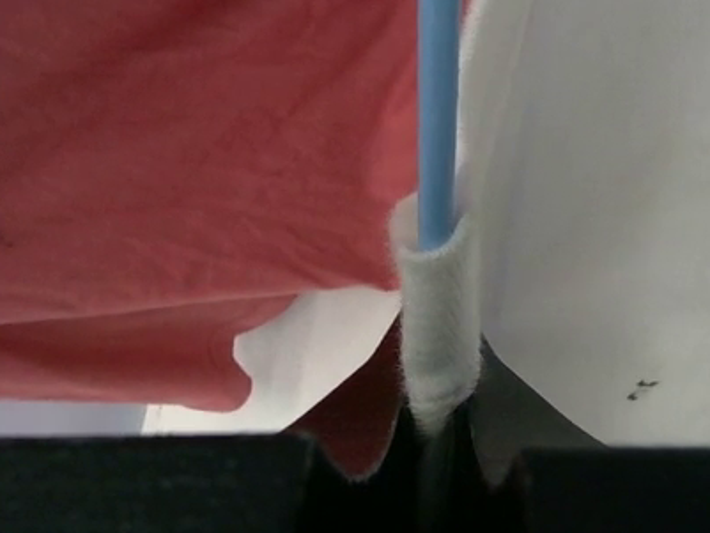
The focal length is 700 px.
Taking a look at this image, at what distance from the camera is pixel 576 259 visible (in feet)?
1.16

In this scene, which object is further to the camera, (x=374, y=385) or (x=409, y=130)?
(x=409, y=130)

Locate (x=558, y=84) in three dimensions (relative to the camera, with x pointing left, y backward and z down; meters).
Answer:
(-0.104, -0.341, -0.093)

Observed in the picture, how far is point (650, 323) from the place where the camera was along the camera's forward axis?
0.35 meters

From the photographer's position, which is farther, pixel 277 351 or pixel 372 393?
pixel 277 351

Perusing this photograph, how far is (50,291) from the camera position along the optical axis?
0.979 ft

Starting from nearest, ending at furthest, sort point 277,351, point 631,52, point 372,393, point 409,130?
point 372,393 < point 631,52 < point 409,130 < point 277,351

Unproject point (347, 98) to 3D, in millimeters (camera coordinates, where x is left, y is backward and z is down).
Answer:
(4, -407, -99)

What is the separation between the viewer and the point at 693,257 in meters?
0.34

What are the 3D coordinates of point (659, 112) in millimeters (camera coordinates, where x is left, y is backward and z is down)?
(-156, -336, -79)

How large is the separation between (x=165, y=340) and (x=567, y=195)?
0.22 metres

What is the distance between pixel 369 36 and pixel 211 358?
205 mm

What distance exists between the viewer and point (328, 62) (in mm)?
393

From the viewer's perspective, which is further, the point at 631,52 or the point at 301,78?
the point at 301,78

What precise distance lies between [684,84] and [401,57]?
16.3 centimetres

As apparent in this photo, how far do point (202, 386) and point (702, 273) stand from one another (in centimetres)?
27.5

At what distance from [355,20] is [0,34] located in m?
0.20

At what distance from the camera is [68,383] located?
0.34 metres

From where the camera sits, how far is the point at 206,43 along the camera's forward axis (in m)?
0.34

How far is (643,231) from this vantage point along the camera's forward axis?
347mm

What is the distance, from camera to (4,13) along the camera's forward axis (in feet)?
0.81

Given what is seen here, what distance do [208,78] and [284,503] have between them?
33.7 centimetres

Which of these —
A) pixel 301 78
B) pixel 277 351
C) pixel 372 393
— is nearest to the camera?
pixel 372 393
